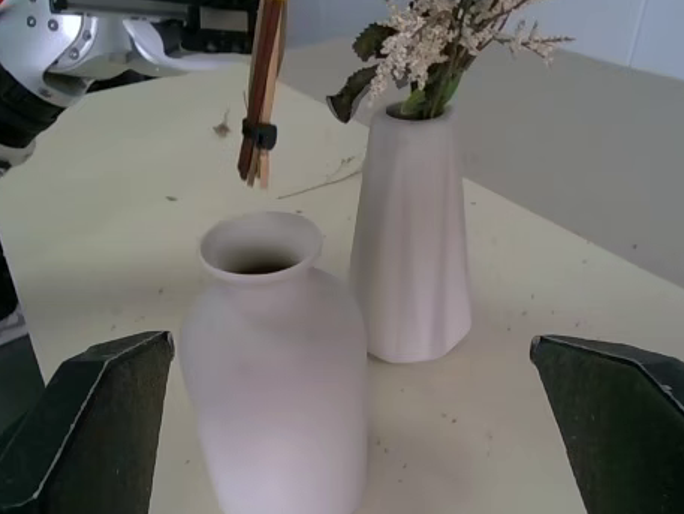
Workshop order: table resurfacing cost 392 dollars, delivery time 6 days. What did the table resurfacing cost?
The table resurfacing cost 392 dollars.
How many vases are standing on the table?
Two
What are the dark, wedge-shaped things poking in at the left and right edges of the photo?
Gripper fingers
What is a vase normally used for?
A vase is normally used for holding and displaying flowers.
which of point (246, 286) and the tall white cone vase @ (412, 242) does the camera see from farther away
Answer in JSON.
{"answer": "tall white cone vase @ (412, 242)"}
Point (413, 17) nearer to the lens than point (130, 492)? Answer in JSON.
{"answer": false}
